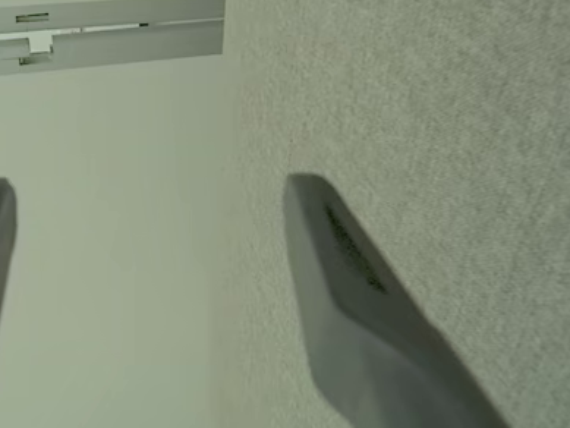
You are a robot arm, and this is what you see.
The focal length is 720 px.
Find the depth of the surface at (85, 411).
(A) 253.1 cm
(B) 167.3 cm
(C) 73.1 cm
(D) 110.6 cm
(D) 110.6 cm
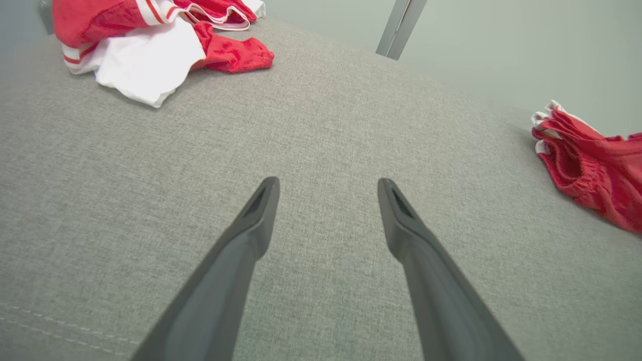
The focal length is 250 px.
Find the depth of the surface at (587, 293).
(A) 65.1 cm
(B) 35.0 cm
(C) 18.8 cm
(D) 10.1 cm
(C) 18.8 cm
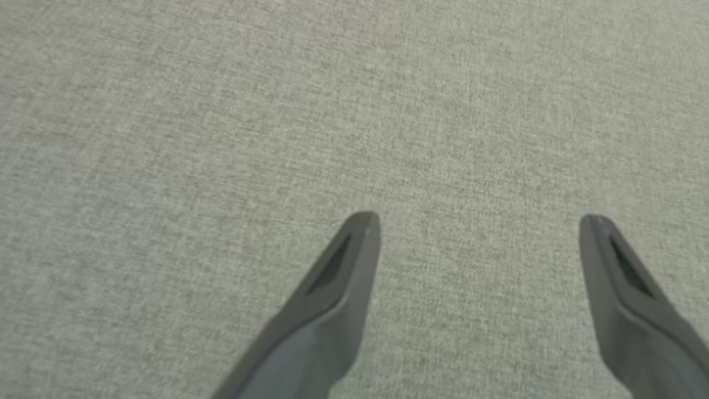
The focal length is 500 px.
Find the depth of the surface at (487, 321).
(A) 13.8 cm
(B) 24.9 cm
(A) 13.8 cm
